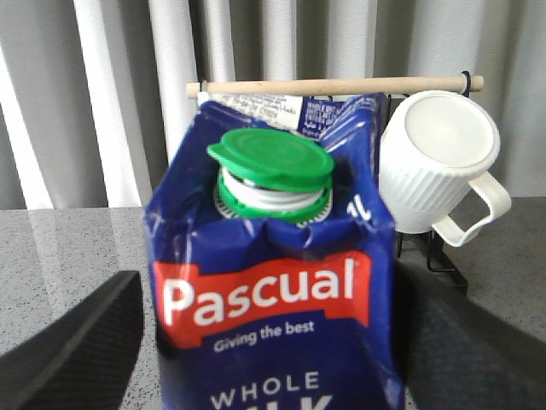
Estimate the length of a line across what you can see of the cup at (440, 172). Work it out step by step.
Physical size ≈ 12.3 cm
Endpoints: (426, 91), (454, 245)
Apparent size = √((454 - 426)² + (245 - 91)²) = 157 px
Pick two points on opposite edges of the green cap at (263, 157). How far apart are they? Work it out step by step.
Physical size ≈ 3.0 cm
Endpoints: (207, 148), (332, 169)
Apparent size = √((332 - 207)² + (169 - 148)²) = 127 px
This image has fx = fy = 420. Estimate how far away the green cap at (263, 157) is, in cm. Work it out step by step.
Depth = focal length × physical size / apparent size = 420 × 3.0 / 127 = 9.9 cm
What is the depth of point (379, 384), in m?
0.096
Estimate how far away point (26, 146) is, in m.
0.508
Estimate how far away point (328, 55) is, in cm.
49.9
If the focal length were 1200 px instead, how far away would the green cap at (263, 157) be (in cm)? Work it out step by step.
Depth = focal length × physical size / apparent size = 1200 × 3.0 / 127 = 28.3 cm
